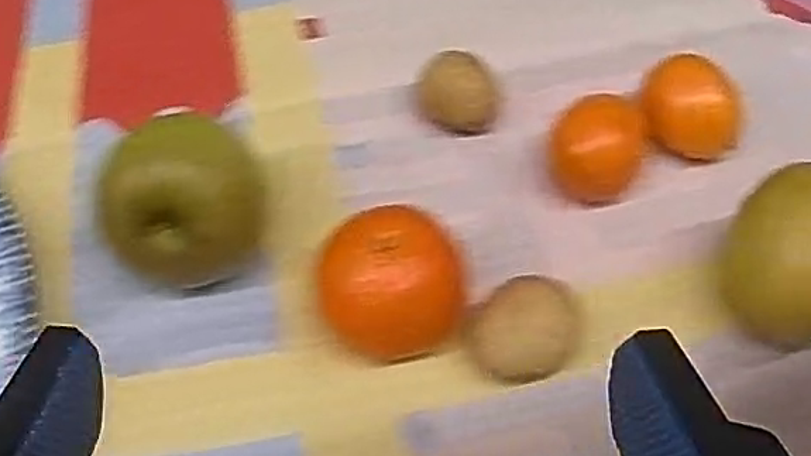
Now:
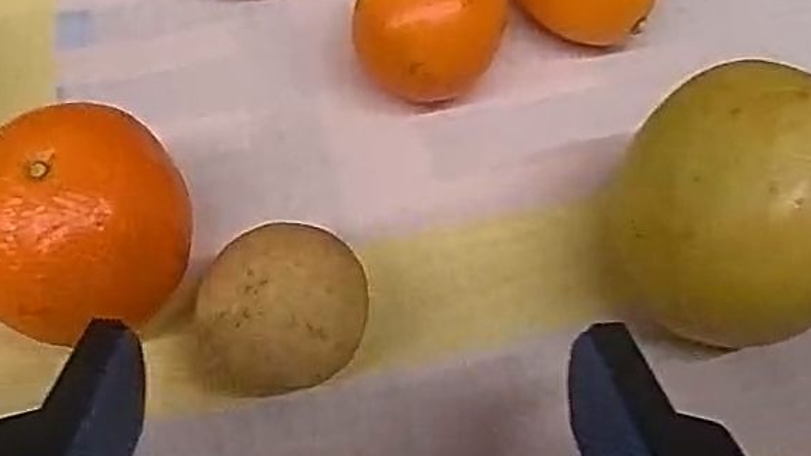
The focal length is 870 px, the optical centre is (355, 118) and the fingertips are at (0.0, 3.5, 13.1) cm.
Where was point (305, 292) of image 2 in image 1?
[545, 318]
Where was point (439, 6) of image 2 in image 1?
[604, 138]
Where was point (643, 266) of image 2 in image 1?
[740, 297]
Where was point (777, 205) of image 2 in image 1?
out of view
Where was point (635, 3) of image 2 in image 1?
[728, 128]
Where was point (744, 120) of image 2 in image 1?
[797, 202]
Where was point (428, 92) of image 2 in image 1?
[597, 195]
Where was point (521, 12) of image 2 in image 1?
[653, 139]
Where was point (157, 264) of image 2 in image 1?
[450, 306]
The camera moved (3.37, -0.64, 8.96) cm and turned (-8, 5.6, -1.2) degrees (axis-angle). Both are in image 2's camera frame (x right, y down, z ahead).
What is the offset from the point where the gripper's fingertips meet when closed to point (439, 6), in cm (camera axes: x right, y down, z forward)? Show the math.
Match in image 1: (604, 138)
Lens distortion: too large to triangulate
Depth by eye ~ 16.5 cm
Right of the camera = (x - centre x) * depth / focal length = (439 - 355) * 16.5 / 870 = 1.6 cm
Down from the camera = (y - centre y) * depth / focal length = (6 - 118) * 16.5 / 870 = -2.1 cm
Offset = (right, down, depth) - fingertips = (1.6, -2.1, 16.5) - (0.0, 3.5, 13.1) = (1.6, -5.6, 3.4) cm
Would the fingertips close on that exact spot? no
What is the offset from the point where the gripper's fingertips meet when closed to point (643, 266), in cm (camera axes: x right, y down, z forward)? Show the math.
Match in image 1: (740, 297)
Lens distortion: too large to triangulate
Depth by eye ~ 13.6 cm
Right of the camera ~ 4.7 cm
Down from the camera ~ 2.4 cm
Offset = (right, down, depth) - fingertips = (4.7, 2.4, 13.6) - (0.0, 3.5, 13.1) = (4.7, -1.1, 0.5) cm
Would the fingertips close on that exact spot? maybe
